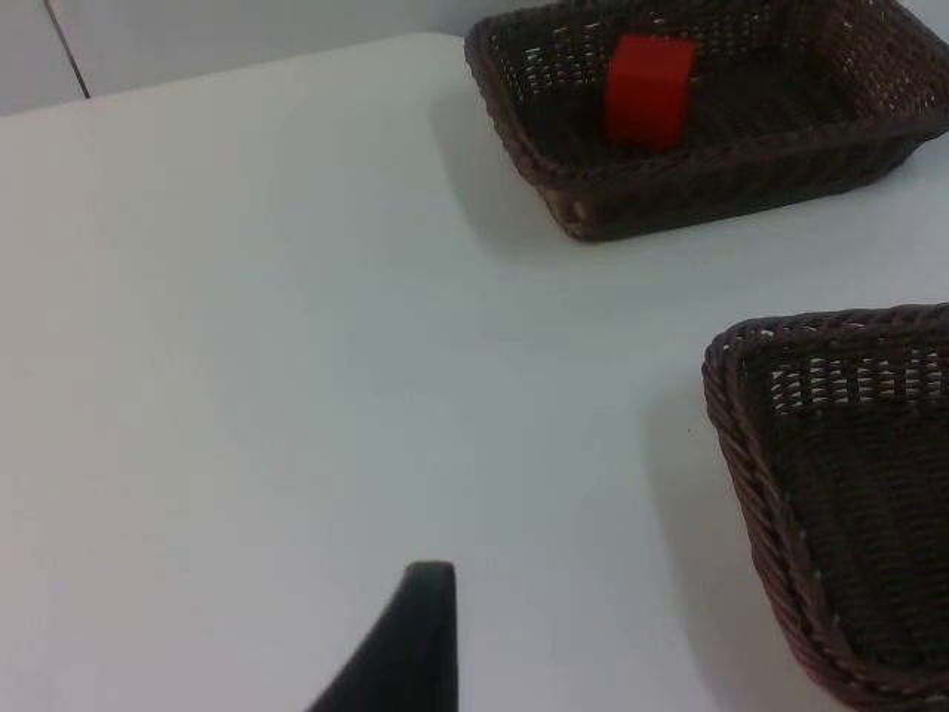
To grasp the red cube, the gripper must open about 50 mm.
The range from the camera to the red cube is 573 mm.
